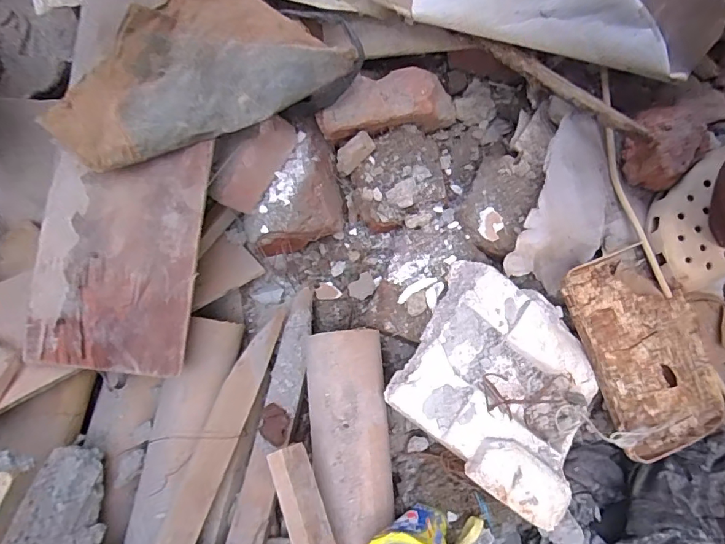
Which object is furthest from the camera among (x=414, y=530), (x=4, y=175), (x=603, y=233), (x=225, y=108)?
(x=4, y=175)

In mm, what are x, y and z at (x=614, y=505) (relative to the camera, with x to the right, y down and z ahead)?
(238, 220, 401)

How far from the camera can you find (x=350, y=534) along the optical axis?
39.1 centimetres

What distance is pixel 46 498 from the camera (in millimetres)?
412

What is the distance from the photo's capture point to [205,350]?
18.62 inches

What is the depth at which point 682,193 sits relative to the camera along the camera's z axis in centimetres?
45.2

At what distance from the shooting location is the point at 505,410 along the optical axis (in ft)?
1.260

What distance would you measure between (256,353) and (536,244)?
0.963 feet

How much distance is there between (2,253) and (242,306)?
0.232 m

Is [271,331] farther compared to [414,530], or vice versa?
[271,331]

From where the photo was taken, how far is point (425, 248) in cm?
47.5

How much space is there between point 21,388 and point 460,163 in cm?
45.6

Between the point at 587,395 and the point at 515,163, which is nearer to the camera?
the point at 587,395

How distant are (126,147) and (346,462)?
0.999 feet

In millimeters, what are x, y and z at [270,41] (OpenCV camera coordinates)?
(-71, -189, 423)

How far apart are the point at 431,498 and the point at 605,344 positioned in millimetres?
220

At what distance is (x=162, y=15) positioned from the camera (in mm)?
393

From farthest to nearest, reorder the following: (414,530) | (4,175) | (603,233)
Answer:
1. (4,175)
2. (603,233)
3. (414,530)

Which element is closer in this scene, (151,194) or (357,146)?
(151,194)

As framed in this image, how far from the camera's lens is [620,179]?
0.471m

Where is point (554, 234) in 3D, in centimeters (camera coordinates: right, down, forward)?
(19.5, -3.7, 45.8)

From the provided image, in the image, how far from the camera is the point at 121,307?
0.425 meters

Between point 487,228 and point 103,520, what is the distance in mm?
433
